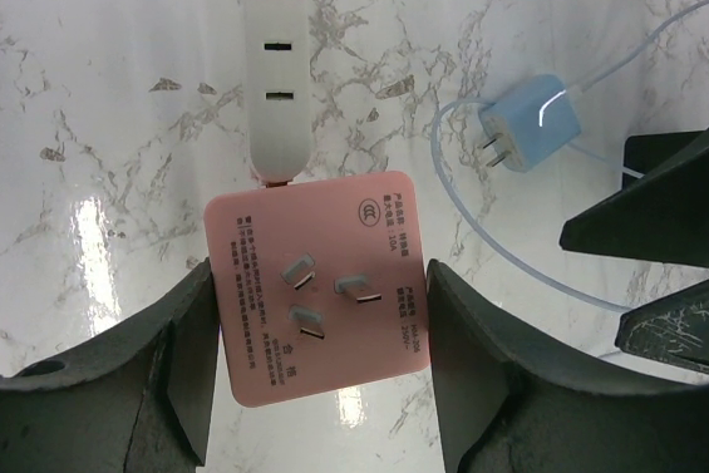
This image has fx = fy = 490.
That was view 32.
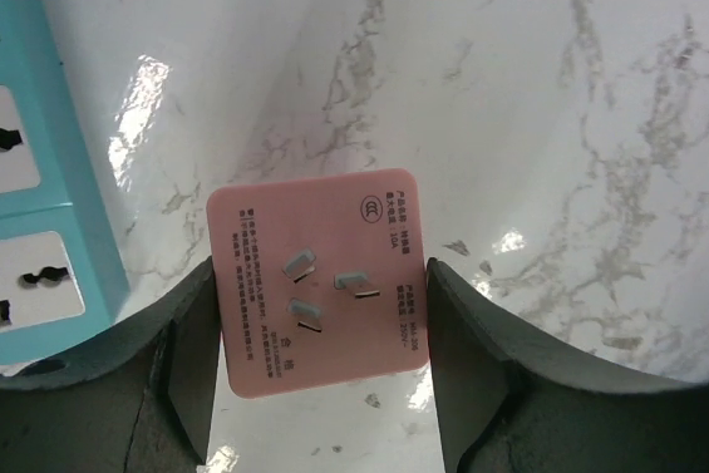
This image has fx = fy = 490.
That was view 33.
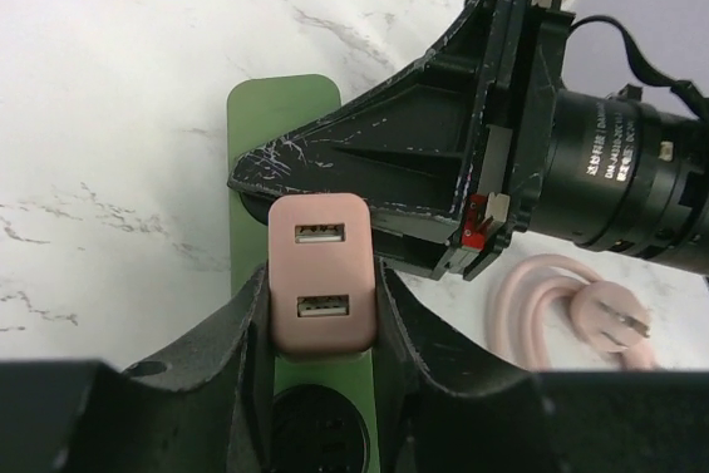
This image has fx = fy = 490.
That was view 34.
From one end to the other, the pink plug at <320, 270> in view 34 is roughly 40 mm.
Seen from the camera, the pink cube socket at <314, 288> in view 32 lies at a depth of 136 mm.
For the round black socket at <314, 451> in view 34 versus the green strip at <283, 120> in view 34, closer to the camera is the round black socket.
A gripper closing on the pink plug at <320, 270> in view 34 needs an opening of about 26 mm.
